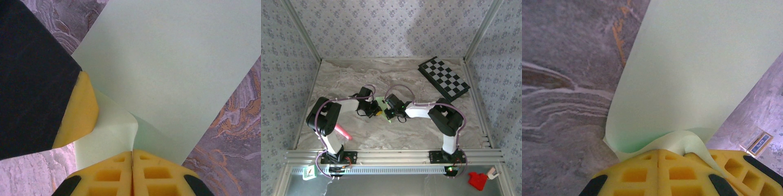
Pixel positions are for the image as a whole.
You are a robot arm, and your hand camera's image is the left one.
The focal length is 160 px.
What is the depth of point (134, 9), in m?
0.107
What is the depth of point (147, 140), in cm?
9.5
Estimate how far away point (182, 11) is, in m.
0.100
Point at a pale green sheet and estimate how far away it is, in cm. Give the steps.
Location: (170, 69)
Endpoints: (104, 7), (229, 96)
Apparent span = sqrt((229 - 104)^2 + (96 - 7)^2) = 153 px
True span ≈ 10.0 cm
Depth = focal length * true span / apparent span = 160 * 10.0 / 153 = 10.5 cm
